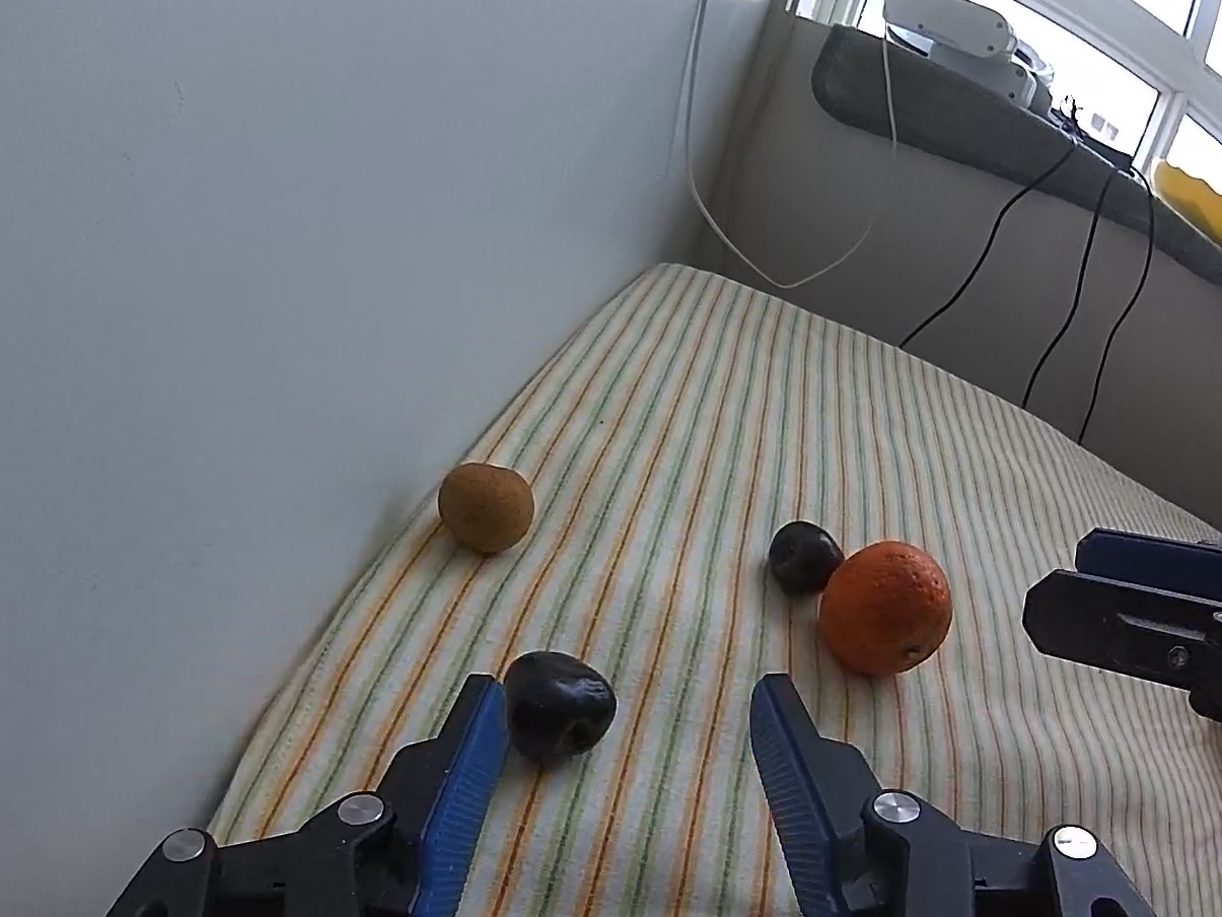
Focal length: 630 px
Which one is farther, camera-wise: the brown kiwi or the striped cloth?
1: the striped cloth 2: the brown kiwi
2
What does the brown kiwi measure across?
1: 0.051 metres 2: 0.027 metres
2
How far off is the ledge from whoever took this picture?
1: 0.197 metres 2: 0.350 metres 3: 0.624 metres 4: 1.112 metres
2
